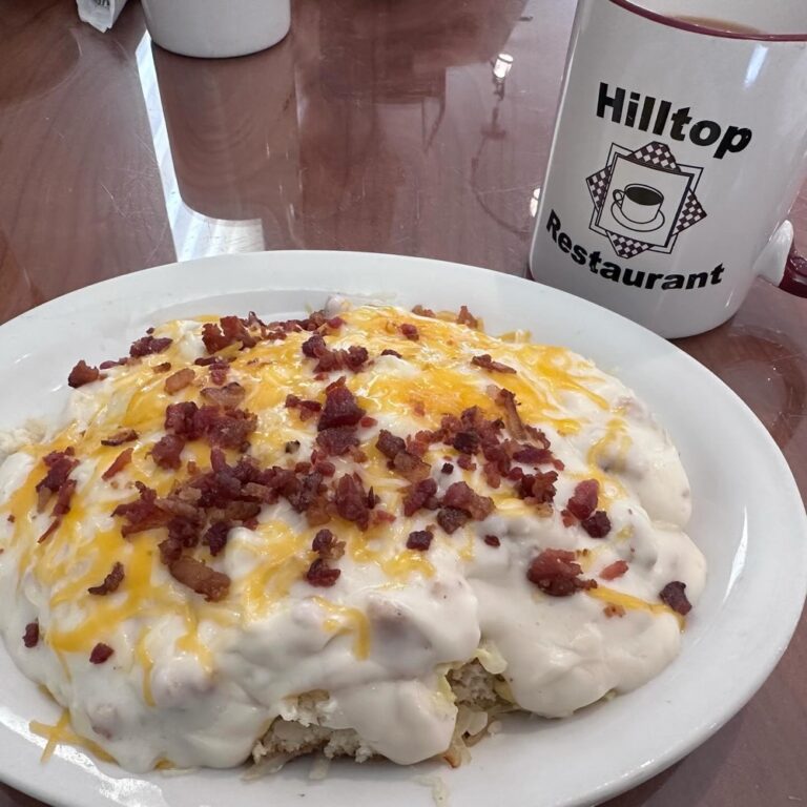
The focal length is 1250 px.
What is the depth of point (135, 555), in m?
0.35
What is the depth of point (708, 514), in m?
0.40
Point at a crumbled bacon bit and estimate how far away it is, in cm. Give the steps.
Position in the image: (557, 573)
Edges: (530, 563), (596, 586)
Apparent span = sqrt((596 - 530)^2 + (586 - 563)^2) = 70 px
Real span ≈ 2.0 cm
Distance = focal length * real span / apparent span = 1250 * 2.0 / 70 = 35.7 cm
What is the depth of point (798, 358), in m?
0.50
